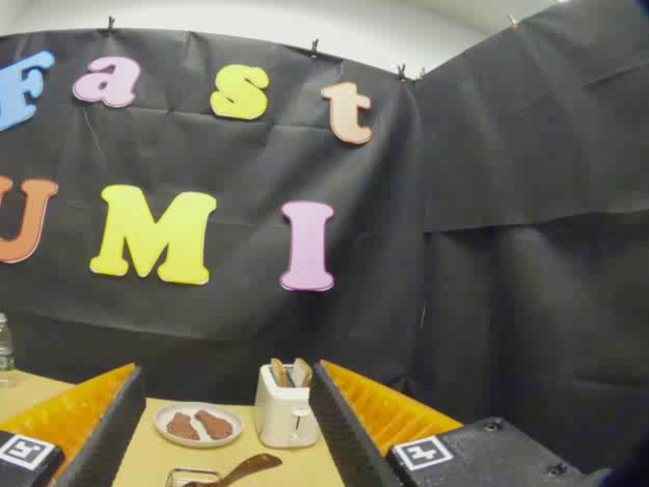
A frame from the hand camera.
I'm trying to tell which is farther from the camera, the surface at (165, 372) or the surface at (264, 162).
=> The surface at (264, 162)
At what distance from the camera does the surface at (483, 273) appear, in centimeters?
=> 90.9 cm
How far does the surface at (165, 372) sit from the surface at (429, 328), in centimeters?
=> 84.3 cm
